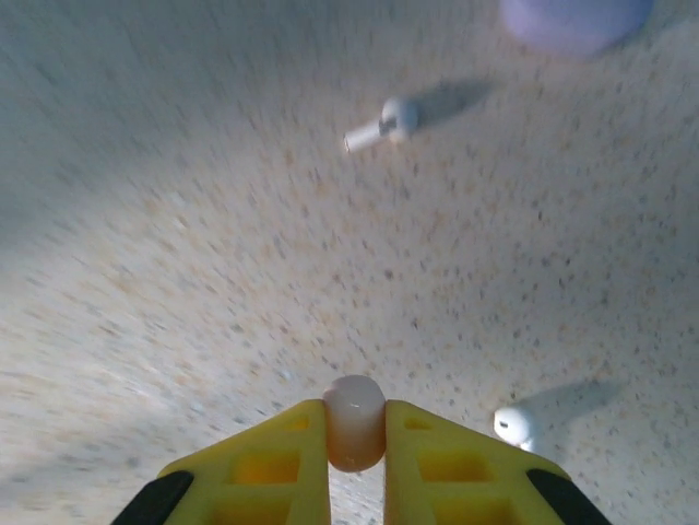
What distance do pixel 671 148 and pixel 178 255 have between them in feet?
0.751

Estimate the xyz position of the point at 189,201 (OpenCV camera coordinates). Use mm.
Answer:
(-71, -29, 188)

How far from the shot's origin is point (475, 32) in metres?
0.195

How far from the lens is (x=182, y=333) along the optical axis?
18.6 centimetres

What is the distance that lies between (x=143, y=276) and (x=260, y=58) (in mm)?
110

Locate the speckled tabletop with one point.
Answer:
[197, 241]

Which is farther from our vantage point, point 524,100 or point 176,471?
point 524,100

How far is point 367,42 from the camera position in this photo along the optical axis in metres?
0.193

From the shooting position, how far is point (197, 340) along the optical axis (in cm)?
18.6

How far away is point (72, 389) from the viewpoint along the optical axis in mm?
183

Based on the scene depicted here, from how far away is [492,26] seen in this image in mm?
195

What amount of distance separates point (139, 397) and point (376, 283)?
0.114 metres

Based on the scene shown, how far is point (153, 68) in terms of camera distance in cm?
19.0

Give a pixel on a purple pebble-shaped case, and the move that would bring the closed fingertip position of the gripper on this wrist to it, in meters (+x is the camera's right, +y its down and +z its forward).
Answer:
(572, 20), offset (0.088, -0.134, 0.078)

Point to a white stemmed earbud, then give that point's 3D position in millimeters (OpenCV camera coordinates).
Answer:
(383,121), at (14, -62, 183)

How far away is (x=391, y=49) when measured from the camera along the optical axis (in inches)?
7.62

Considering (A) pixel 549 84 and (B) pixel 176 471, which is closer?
(B) pixel 176 471

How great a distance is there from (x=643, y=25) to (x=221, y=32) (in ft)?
0.641

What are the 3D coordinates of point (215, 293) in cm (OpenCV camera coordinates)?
(-5.9, 1.2, 18.7)

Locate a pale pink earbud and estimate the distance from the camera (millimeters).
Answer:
(511, 423), 180 millimeters
